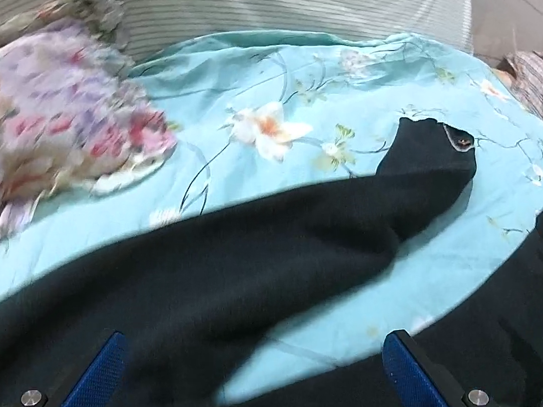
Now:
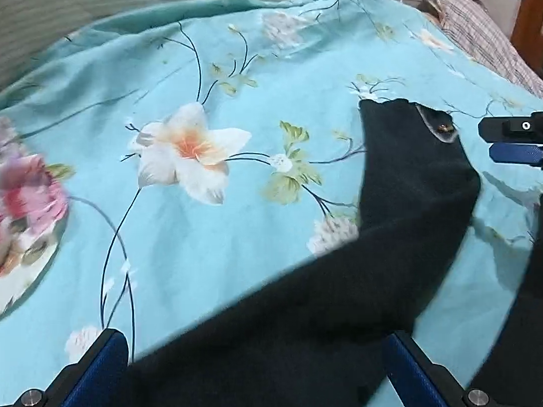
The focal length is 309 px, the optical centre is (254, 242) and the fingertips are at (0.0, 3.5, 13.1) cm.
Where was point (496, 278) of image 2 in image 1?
[483, 250]
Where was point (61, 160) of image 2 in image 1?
[175, 119]
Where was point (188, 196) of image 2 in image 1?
[260, 155]
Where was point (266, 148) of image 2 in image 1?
[321, 138]
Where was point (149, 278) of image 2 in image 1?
[221, 190]
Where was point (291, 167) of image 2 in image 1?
[336, 152]
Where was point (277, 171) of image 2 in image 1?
[325, 153]
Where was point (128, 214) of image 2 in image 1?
[217, 156]
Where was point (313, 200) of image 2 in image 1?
[345, 172]
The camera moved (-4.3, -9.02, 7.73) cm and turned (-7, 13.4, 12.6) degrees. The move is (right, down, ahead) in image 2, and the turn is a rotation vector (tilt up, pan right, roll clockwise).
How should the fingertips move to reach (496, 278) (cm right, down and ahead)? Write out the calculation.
Match in image 1: (483, 250)
Lens distortion: too large to triangulate
Estimated depth ~ 18.5 cm
Right of the camera ~ 18.9 cm
Down from the camera ~ 2.8 cm
From the fingertips = (right, down, depth) - fingertips = (18.9, 2.8, 18.5) - (0.0, 3.5, 13.1) = (18.9, -0.7, 5.4) cm
Would closing now pinch that exact spot? no
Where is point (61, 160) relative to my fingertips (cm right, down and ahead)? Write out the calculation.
Match in image 1: (175, 119)
Lens distortion: large, but it has little effect on this depth
Corrected for the turn = (175, 119) rotated by (7, -13.4, -12.6) degrees = (49, 89)
Shift in y = 89 - 160 = -71 px
Pixels from centre = 89 - 242 = -153 px
Depth = (focal length * move down - pixels from centre * move ahead) / shift = (309 * (-9.02) - (-153) * 7.73) / (-71) = (-2787.18 - (-1182.69)) / (-71) = -1604.49 / (-71) = 22.6 cm
Right of the camera ~ -16.9 cm
Down from the camera ~ -7.2 cm
From the fingertips = (right, down, depth) - fingertips = (-16.9, -7.2, 22.6) - (0.0, 3.5, 13.1) = (-16.9, -10.7, 9.5) cm
Would closing now pinch that exact spot? no
